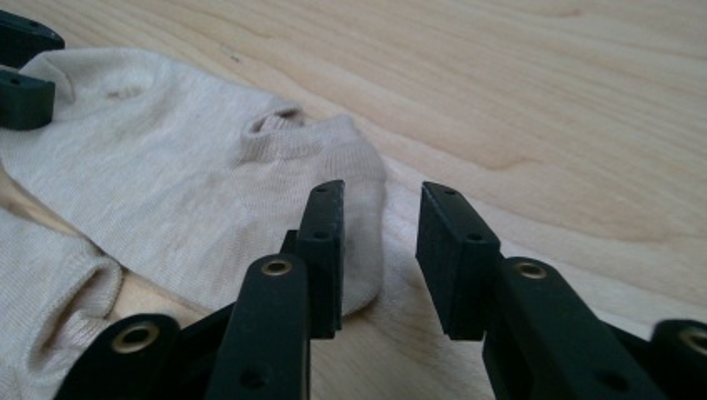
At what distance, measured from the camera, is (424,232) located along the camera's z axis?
0.304 ft

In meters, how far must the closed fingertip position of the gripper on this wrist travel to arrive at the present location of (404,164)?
0.033

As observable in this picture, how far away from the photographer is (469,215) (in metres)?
0.081

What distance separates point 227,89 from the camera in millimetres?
156

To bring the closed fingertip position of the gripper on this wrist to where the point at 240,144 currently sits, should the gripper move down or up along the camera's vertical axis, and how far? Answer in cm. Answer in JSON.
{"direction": "up", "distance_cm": 2.6}

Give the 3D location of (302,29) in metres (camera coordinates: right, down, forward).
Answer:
(-0.025, -0.085, 0.180)

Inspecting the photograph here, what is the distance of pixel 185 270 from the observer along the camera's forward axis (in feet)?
0.326

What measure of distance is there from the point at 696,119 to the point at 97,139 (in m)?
0.232

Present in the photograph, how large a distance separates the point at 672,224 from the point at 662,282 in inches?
0.89

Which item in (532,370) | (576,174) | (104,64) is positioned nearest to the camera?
(532,370)

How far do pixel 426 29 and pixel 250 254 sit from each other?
13.8cm

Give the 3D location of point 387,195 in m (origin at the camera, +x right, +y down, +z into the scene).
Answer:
(0.012, -0.001, 0.121)

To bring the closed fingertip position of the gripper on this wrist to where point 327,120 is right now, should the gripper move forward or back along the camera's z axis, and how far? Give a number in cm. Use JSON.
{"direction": "forward", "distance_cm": 2.4}

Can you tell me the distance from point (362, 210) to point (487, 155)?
0.193 ft

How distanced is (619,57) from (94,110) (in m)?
0.230

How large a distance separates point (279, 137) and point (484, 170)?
0.075 meters

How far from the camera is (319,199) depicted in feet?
0.285

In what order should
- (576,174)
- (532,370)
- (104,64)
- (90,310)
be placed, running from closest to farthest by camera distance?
(532,370) → (90,310) → (576,174) → (104,64)

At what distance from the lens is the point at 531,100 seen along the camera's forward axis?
0.489 feet

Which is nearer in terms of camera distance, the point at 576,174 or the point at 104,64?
the point at 576,174

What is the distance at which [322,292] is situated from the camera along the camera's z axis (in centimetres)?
7.4

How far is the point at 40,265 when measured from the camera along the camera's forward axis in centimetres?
12.1

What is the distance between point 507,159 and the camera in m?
0.135

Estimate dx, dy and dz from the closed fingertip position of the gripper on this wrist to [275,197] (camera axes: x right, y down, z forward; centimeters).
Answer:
(-3.3, -0.7, 0.1)

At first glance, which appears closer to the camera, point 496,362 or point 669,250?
point 496,362

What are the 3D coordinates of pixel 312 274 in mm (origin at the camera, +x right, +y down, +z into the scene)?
(-8, 15, 73)
